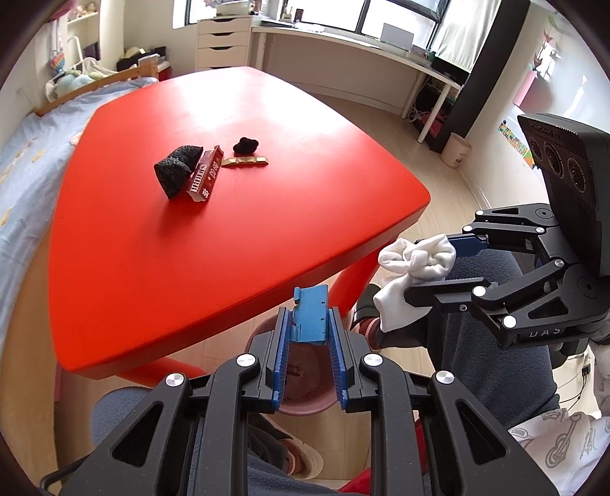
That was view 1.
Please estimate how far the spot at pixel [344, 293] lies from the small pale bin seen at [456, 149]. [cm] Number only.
152.2

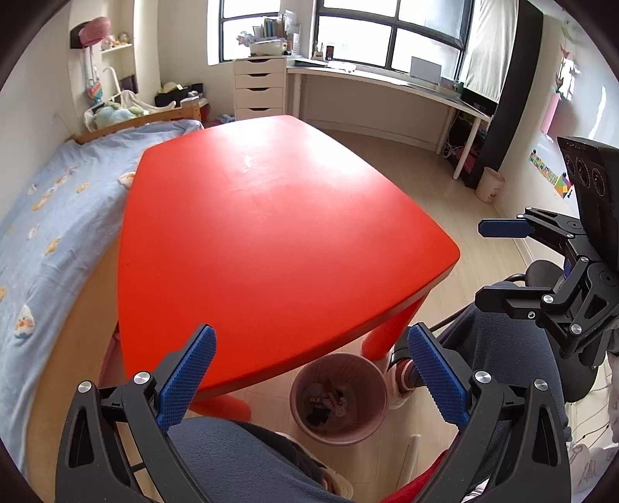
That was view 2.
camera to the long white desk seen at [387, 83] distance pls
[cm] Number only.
108.4

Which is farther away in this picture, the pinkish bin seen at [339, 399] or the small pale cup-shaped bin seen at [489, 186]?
small pale cup-shaped bin

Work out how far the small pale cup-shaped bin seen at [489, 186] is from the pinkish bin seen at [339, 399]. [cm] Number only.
170.4

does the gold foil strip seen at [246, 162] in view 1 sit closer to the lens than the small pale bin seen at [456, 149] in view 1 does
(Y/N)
Y

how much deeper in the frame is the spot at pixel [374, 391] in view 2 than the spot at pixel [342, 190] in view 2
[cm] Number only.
6.4

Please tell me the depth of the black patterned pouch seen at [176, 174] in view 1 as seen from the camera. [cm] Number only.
20.0

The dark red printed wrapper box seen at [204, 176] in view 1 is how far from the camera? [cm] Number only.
22.6

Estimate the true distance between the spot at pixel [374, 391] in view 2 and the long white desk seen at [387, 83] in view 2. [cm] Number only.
152.9

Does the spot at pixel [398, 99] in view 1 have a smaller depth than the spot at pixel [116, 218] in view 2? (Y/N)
N

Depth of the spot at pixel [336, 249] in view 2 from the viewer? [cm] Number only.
32.5

